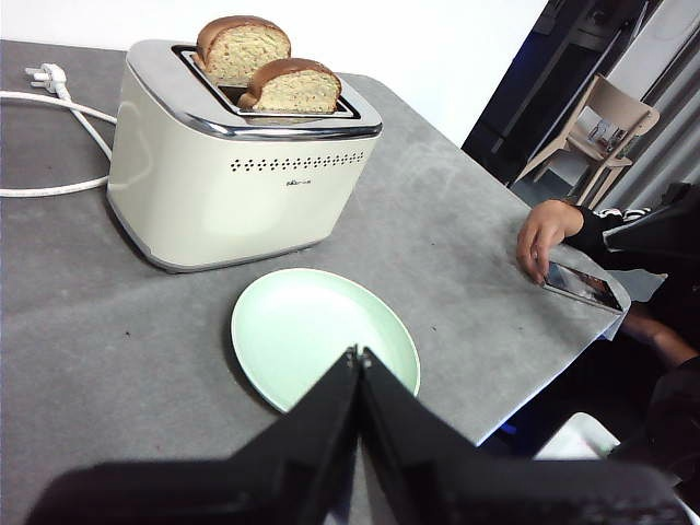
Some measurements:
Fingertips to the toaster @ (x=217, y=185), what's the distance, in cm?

34.0

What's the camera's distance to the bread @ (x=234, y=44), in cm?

47.1

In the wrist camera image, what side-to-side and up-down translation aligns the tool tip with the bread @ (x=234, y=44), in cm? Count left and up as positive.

11.6, 10.1

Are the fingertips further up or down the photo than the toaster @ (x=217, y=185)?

down

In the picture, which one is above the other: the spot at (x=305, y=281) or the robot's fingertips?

the spot at (x=305, y=281)

